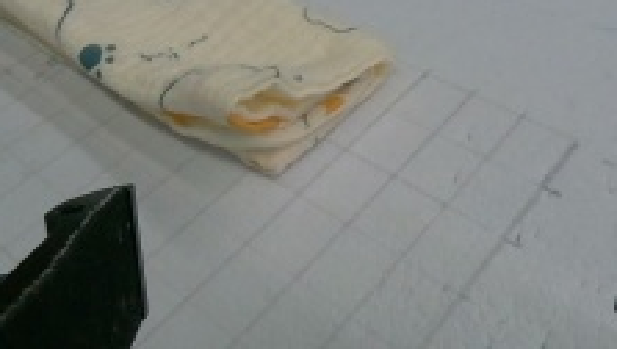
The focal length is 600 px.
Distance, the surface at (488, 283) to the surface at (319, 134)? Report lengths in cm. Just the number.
7.2
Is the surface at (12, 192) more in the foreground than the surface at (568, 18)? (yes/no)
yes
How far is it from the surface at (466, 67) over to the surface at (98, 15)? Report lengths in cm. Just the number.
13.6
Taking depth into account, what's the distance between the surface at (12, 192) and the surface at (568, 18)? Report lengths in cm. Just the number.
21.4
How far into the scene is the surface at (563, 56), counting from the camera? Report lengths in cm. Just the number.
22.1
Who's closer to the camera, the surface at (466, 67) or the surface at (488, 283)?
surface at (488, 283)
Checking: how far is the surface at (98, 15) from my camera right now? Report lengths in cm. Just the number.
22.3
